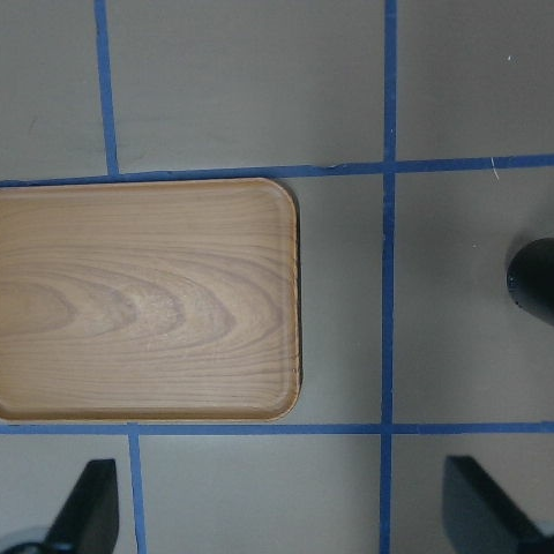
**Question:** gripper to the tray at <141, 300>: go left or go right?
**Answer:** left

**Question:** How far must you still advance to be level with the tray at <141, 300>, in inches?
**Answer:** roughly 13.2 inches

